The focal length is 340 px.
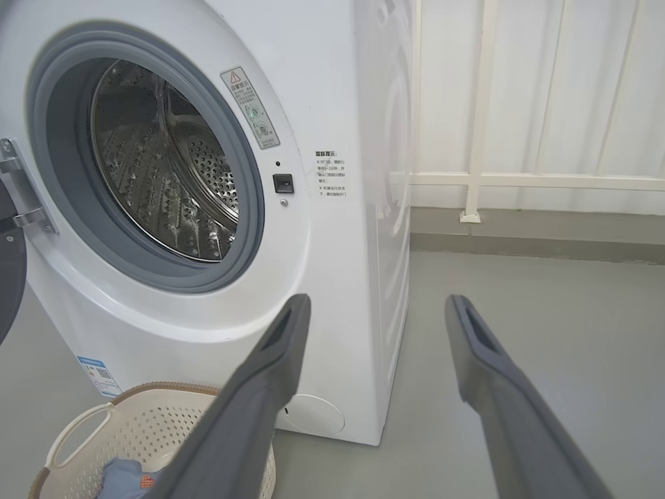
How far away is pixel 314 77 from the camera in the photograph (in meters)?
0.302

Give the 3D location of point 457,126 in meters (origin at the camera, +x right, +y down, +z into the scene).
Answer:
(0.406, -0.402, 1.088)

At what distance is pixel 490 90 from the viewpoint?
102.0 centimetres

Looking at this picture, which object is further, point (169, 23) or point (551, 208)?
point (551, 208)

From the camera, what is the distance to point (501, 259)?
1.054m

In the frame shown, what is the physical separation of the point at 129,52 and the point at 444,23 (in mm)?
937

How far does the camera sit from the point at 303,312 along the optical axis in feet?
0.316

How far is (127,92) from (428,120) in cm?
85.7

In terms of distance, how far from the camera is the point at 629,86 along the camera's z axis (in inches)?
34.68

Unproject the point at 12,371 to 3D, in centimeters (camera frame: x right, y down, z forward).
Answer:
(-75.0, 28.6, 84.1)

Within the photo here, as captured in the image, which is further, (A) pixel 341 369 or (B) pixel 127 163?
(B) pixel 127 163

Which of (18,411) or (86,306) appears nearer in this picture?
(86,306)

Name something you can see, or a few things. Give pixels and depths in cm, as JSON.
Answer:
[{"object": "white railing", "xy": [582, 181], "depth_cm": 101.4}]

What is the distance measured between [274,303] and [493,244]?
2.816ft

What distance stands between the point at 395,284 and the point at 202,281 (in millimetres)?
300

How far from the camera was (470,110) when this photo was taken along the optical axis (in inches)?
41.47

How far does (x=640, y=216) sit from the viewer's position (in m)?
1.066

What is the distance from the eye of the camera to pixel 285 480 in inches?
21.29
